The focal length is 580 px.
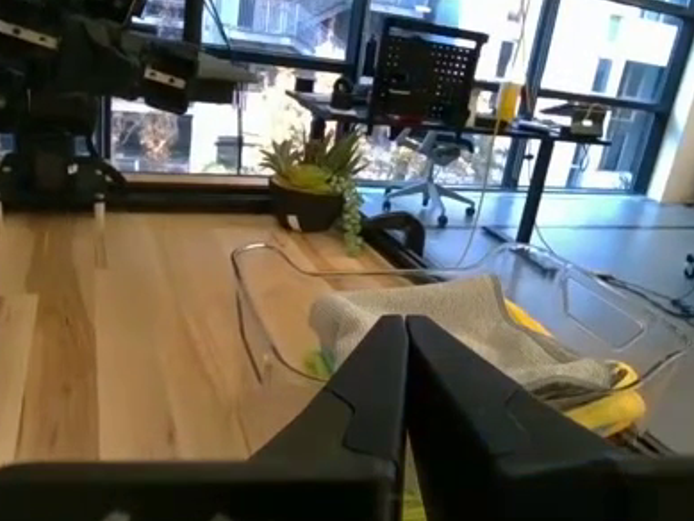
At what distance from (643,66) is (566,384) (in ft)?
16.367

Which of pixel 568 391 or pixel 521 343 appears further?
pixel 521 343

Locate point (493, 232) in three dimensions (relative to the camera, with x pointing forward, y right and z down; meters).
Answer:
(3.649, 0.921, -0.176)

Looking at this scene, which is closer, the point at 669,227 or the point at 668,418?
the point at 668,418

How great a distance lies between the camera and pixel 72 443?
0.327 metres

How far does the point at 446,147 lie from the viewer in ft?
12.089

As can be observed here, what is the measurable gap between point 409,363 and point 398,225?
671 mm

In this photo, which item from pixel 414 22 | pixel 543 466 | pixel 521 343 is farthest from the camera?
pixel 414 22

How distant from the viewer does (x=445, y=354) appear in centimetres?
8.7

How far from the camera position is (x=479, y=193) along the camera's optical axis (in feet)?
13.268

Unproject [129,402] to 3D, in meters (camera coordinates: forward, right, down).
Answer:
(0.367, -0.137, 0.089)

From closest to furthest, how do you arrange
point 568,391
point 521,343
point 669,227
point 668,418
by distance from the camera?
point 568,391, point 521,343, point 668,418, point 669,227

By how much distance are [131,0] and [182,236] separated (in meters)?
0.242

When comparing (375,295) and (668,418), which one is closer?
(375,295)

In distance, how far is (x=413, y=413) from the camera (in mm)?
90

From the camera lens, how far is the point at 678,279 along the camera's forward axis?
355.5cm

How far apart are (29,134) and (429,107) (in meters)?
2.192

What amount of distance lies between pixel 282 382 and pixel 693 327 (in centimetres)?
313.1

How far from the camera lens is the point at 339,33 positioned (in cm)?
349.0

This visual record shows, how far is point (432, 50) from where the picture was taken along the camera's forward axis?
2.524 meters

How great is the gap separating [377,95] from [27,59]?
212.9 centimetres

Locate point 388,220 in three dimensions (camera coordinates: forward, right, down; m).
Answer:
(0.749, 0.053, -0.052)

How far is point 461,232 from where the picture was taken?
355.6cm
